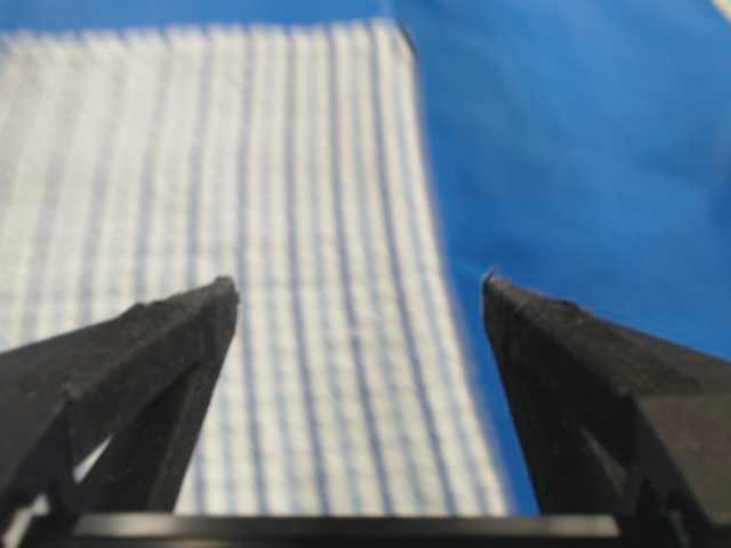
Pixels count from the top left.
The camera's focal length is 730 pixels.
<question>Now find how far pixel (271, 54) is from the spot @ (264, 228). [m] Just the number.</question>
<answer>0.14</answer>
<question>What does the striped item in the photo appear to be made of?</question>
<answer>The striped item appears to be made of woven fabric.</answer>
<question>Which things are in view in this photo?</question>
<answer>Striped cloth, blue surface, two dark gripper jaws</answer>
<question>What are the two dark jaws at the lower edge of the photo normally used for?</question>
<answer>Gripping and holding objects</answer>
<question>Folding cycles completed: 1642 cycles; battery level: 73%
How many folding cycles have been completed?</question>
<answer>A total of 1642 folding cycles have been completed.</answer>
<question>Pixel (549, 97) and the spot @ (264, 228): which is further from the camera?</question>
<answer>pixel (549, 97)</answer>
